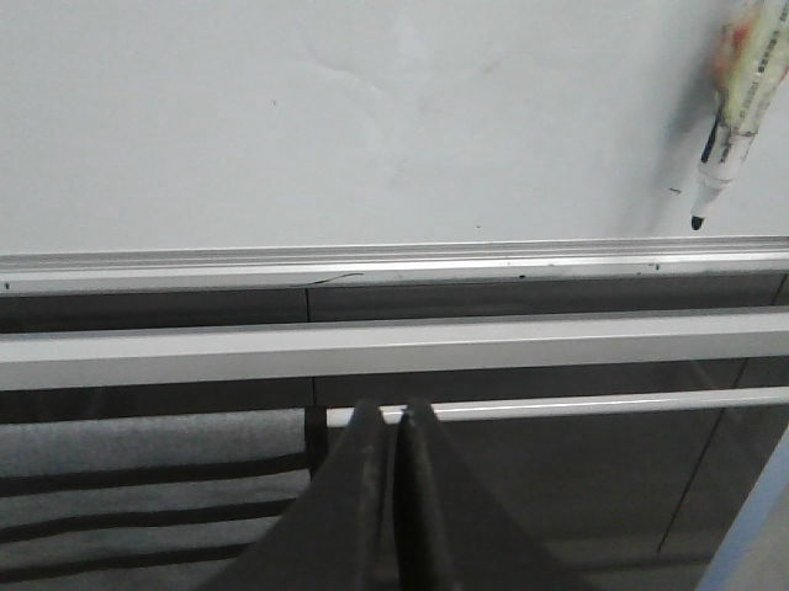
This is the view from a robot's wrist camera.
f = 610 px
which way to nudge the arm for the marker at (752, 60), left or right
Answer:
Right.
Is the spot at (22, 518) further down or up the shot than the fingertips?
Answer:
Down.
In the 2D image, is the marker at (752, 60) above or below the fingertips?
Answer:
Above.
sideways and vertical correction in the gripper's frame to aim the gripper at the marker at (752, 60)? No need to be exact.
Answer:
13 cm to the right, then 7 cm up.
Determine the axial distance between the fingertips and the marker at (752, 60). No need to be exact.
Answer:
13 cm.
